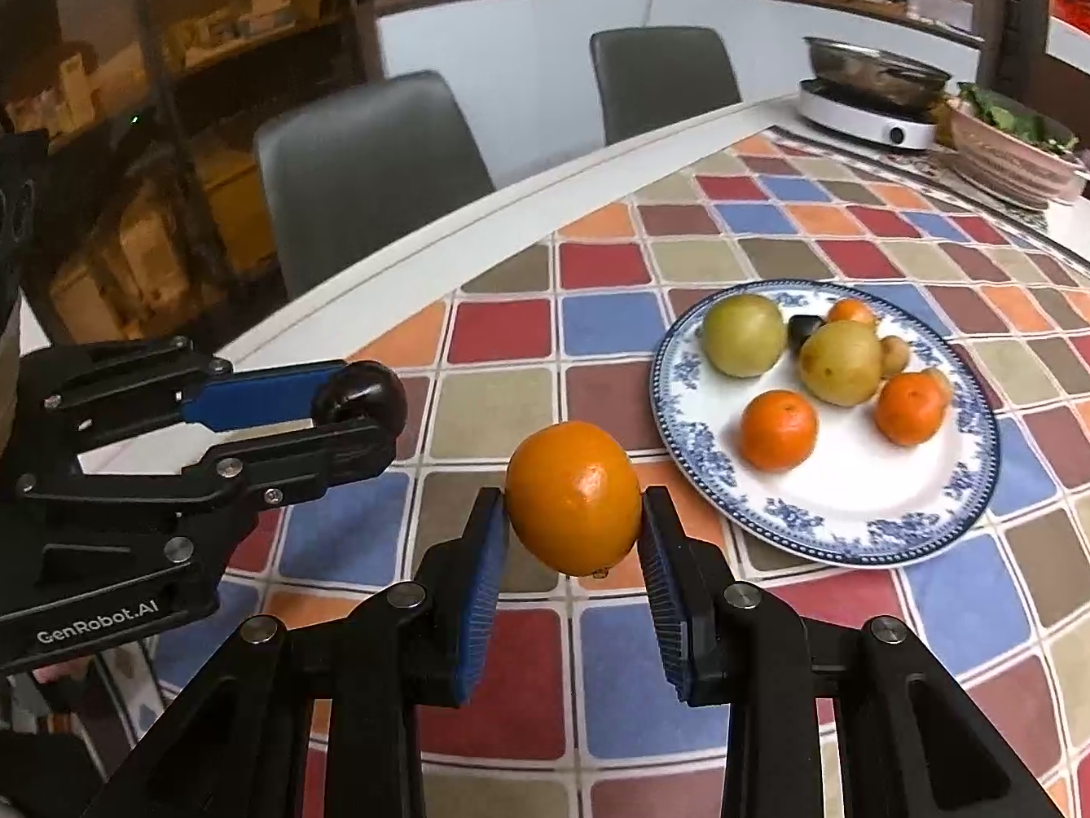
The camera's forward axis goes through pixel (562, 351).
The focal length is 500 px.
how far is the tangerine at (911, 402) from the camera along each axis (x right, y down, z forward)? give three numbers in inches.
[7.0, 0.7, 8.7]
